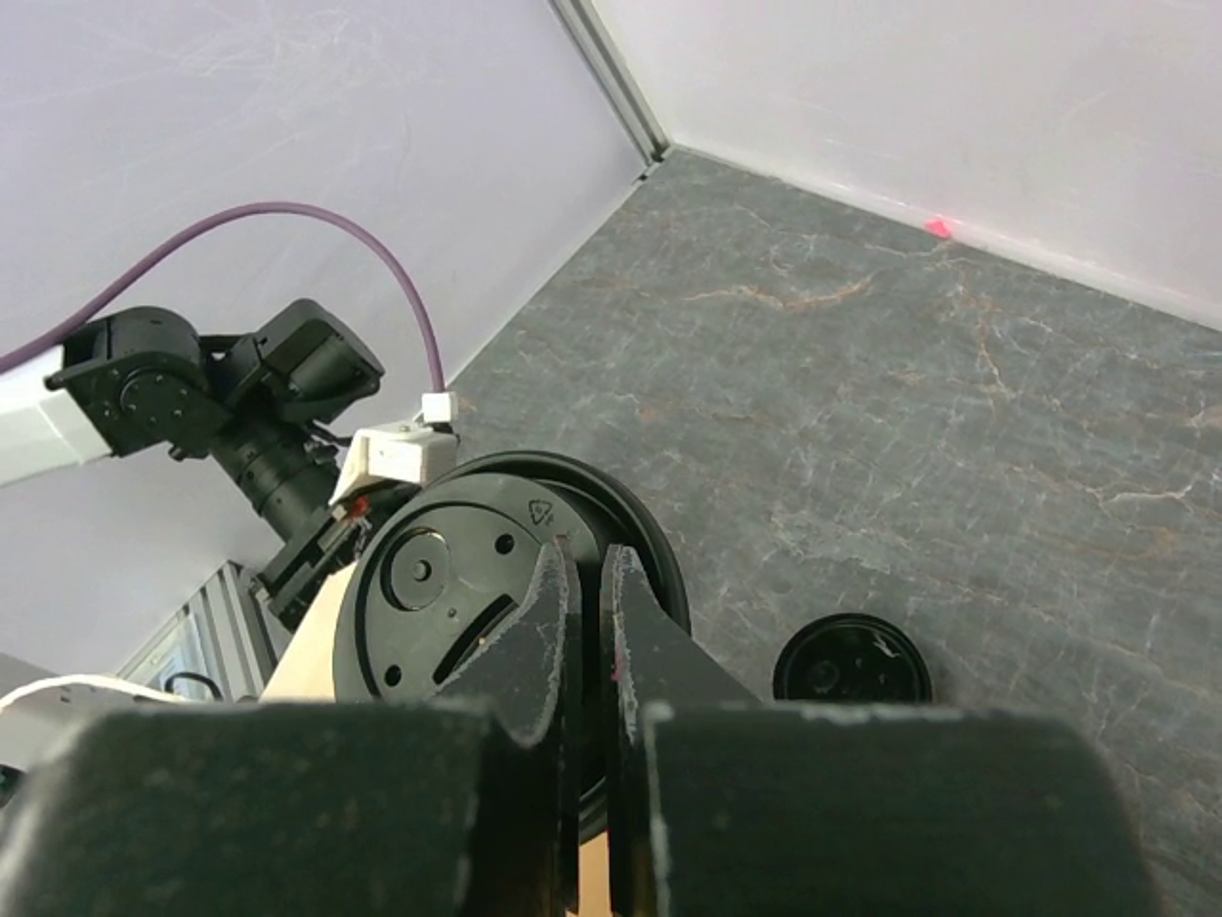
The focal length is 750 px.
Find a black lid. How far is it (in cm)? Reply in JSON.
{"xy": [846, 658], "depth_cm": 46.1}
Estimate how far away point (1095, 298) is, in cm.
51.1
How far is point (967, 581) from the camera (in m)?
0.463
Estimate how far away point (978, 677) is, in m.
0.434
